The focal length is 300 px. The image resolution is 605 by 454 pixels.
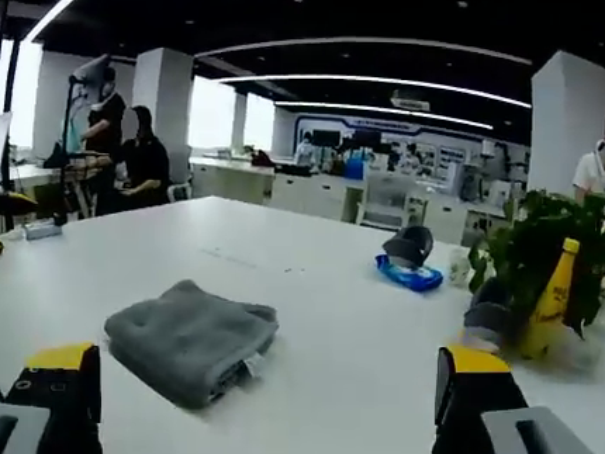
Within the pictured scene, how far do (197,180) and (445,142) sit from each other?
4993 mm

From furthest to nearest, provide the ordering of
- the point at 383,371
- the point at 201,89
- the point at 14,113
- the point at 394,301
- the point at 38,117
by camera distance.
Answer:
1. the point at 201,89
2. the point at 38,117
3. the point at 14,113
4. the point at 394,301
5. the point at 383,371

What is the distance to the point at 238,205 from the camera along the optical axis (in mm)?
1255

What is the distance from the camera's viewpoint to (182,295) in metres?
0.411

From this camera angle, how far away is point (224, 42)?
384.9 centimetres

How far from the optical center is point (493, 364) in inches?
3.25

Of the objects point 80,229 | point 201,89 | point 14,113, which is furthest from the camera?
point 201,89

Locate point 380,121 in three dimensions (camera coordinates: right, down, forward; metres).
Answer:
(1.664, -2.147, 5.754)

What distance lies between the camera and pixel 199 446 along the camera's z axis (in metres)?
0.208

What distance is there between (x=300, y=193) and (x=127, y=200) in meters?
1.670

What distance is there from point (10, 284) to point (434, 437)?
699mm

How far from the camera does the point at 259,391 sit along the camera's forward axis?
0.981 ft

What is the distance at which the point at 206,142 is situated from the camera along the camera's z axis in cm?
540.0

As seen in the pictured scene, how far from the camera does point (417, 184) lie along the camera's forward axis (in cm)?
296.7

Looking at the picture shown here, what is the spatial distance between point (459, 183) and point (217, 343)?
11.384 ft

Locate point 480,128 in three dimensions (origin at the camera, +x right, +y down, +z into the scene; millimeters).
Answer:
(3891, -2022, 5308)

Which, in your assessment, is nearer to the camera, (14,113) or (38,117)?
(14,113)

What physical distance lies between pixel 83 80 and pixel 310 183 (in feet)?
7.379

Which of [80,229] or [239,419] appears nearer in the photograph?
[239,419]

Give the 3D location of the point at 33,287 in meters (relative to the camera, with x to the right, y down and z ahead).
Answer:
(-0.473, 0.117, 0.360)

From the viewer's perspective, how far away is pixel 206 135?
537.6 centimetres

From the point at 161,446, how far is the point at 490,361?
27.0 cm
